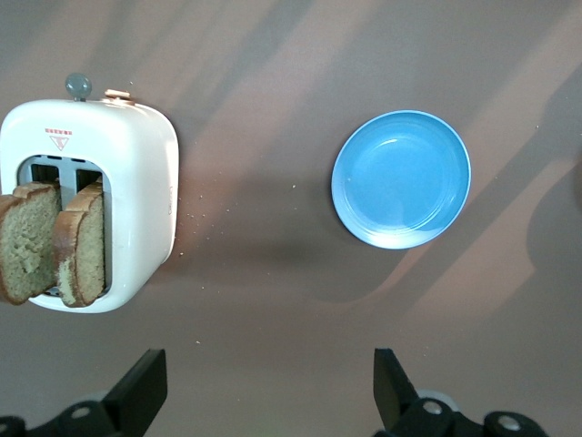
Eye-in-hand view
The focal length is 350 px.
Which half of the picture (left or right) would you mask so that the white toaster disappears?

Left

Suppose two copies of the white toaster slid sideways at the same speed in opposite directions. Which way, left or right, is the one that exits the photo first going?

Left

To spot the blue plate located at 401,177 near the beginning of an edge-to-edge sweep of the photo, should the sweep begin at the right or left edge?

Right

